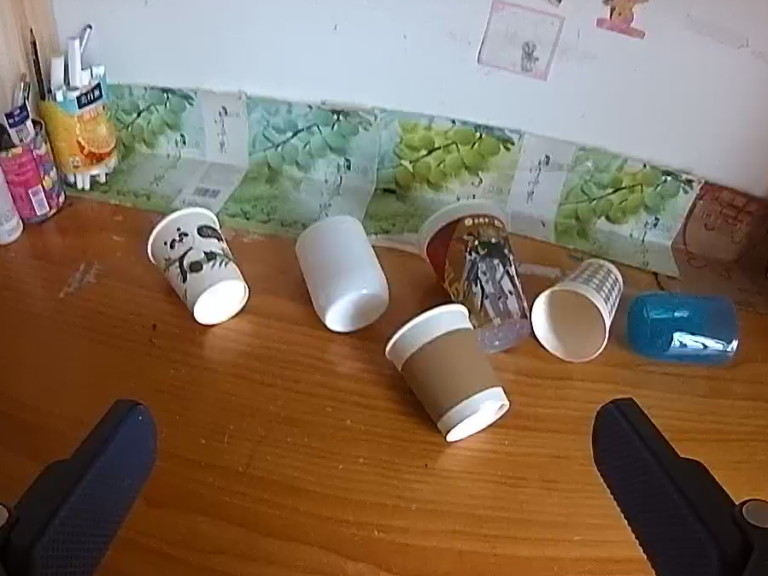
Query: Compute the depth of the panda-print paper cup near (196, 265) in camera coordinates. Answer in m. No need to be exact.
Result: approx. 0.42 meters
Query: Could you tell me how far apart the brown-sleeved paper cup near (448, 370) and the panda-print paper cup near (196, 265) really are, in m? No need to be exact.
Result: approx. 0.22 meters
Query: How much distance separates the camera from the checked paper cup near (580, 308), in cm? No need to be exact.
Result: approx. 42 centimeters
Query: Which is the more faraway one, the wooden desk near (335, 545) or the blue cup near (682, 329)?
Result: the blue cup
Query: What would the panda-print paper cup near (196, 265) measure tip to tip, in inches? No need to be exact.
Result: approx. 4 inches
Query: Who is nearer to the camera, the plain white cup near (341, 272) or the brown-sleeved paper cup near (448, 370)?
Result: the brown-sleeved paper cup
